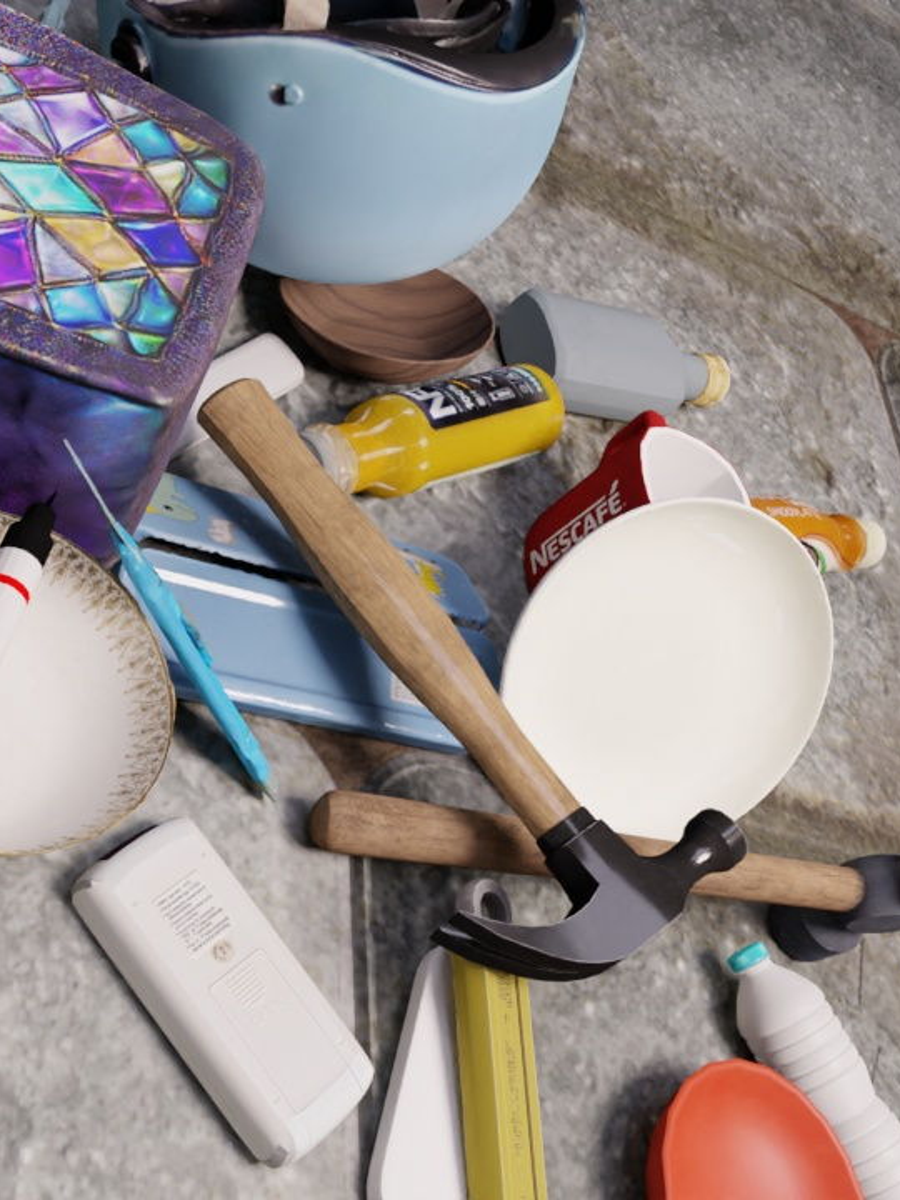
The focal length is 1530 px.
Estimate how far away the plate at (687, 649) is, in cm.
75.6
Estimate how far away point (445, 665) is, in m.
0.65
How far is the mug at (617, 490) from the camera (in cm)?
83.2
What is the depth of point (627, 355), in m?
0.93
